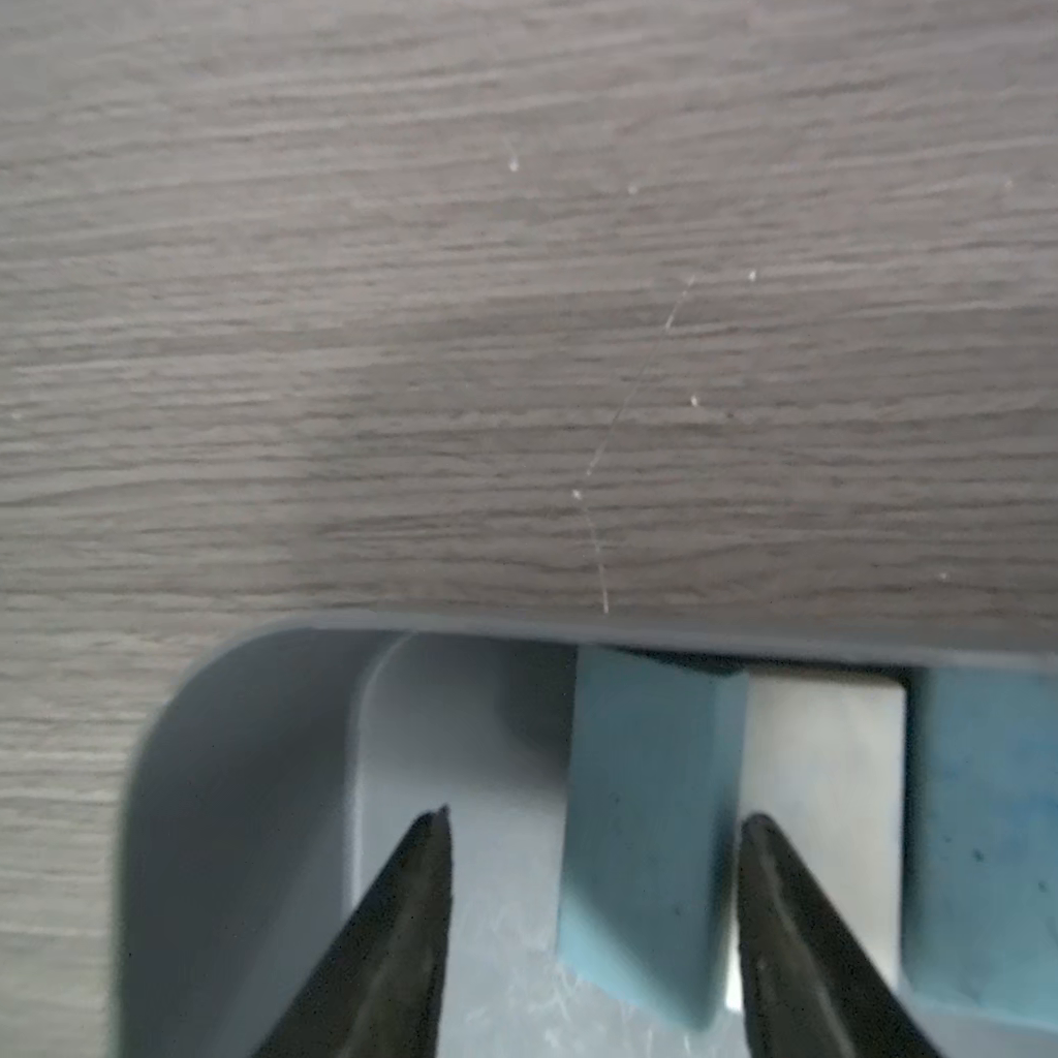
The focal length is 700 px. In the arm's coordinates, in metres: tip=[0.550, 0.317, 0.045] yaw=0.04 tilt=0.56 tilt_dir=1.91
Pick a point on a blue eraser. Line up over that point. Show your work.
Blue eraser: pixel (644, 770)
Where the gripper would land: (617, 844)
Gap right in the image ≈ 0.003 m
Gap up in the image ≈ 0.010 m
Image right, in the arm's axes = (cos(yaw), sin(yaw)) = (cos(0.04), sin(0.04)) = (0.999, 0.040)
Image up, in the arm's axes = (-sin(yaw), cos(yaw)) = (-0.040, 0.999)
Move = gap right · image right + gap up · image up = 0.003 · (0.999, 0.040) + 0.010 · (-0.040, 0.999) = (0.003, 0.010) m
Target = tip + move = (0.550, 0.317) + (0.003, 0.010) = (0.553, 0.327) m
Distance to move = √(0.003² + 0.010²) = 0.010 m
Lined up to begin with (within 0.02 m)? 0.010 < 0.02, so yes
